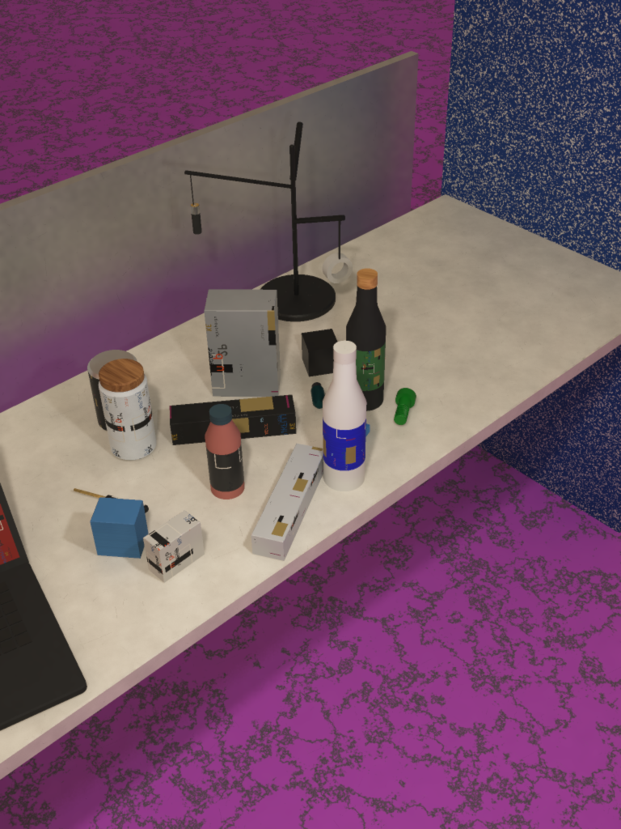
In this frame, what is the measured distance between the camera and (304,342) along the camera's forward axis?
5.337ft

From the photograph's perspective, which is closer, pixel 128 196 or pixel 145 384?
pixel 145 384

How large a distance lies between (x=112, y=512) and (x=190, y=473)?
17.8 cm

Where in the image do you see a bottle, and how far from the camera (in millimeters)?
(368, 338), 1479 millimeters

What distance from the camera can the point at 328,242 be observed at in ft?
6.917

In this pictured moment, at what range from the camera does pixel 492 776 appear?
1.744m

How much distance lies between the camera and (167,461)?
148.3 cm

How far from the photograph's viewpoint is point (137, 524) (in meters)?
1.311

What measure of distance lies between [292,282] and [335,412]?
21.77 inches

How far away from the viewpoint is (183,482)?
4.754 feet

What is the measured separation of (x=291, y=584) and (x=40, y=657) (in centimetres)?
93.4

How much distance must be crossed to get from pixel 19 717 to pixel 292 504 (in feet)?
1.433

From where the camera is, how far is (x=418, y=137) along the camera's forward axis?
148.29 inches

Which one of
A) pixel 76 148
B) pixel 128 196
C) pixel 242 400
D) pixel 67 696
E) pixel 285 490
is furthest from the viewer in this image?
pixel 76 148

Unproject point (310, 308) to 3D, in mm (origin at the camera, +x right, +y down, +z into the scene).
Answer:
(-1, -188, 1768)

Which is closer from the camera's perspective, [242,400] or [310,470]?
[310,470]

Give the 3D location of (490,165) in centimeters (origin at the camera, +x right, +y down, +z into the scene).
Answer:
(35.8, -49.4, 199.0)

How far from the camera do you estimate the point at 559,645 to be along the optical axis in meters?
1.956
